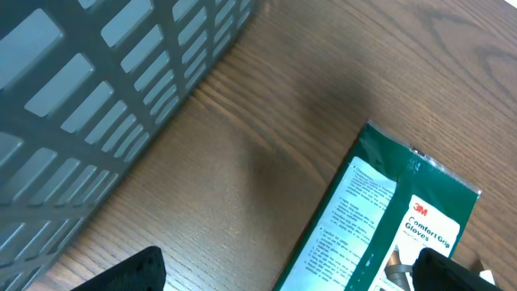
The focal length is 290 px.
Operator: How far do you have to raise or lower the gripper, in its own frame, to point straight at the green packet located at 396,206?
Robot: 3.6 inches down
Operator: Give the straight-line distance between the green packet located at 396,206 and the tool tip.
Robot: ~8.4 inches
